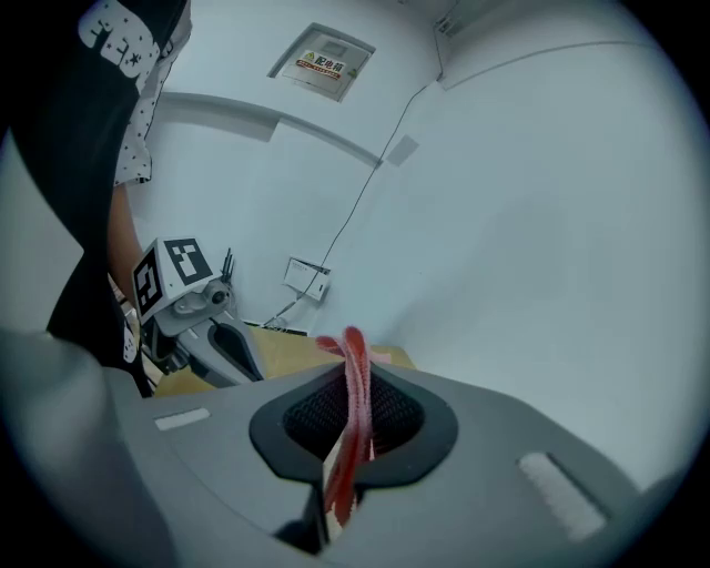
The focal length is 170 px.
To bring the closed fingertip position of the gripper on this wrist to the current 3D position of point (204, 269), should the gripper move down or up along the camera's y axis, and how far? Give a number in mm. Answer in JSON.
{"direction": "up", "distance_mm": 66}

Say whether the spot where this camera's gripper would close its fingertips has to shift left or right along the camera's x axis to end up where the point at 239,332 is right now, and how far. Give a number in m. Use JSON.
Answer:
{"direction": "left", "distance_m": 0.141}

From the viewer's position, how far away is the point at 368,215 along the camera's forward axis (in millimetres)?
1061

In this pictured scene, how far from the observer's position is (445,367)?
40.5cm

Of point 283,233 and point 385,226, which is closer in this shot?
point 385,226

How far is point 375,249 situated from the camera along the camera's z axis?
88.9 centimetres

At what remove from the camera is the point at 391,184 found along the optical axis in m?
0.93

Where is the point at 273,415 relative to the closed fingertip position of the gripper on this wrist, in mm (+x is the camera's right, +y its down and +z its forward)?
(-21, -8, -63)

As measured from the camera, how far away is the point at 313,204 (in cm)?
97.1

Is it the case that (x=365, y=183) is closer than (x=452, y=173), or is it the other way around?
(x=452, y=173)

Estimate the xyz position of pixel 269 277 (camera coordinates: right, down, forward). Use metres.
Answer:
(-0.620, -0.019, 1.097)

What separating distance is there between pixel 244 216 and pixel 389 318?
3.409ft

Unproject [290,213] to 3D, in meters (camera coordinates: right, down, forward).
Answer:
(-0.417, -0.418, 0.960)

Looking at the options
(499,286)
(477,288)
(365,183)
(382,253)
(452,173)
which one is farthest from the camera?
(365,183)

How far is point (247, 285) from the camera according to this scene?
1082mm

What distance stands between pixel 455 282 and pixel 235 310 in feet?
4.65

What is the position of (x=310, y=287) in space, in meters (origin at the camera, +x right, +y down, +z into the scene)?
(-0.326, 0.050, 1.133)

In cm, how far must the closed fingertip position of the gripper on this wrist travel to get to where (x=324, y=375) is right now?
3.1

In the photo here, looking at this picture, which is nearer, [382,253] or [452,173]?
[452,173]

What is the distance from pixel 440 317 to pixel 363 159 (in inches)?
39.43

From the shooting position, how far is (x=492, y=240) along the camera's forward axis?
376 millimetres

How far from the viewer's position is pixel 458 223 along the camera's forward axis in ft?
1.59

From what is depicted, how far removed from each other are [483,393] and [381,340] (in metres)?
0.66

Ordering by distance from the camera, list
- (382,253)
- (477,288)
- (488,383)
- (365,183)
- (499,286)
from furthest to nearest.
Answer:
(365,183), (382,253), (477,288), (499,286), (488,383)

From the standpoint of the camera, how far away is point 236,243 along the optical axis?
953 millimetres

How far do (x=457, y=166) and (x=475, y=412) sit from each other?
30.02 inches

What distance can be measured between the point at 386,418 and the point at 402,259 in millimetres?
667
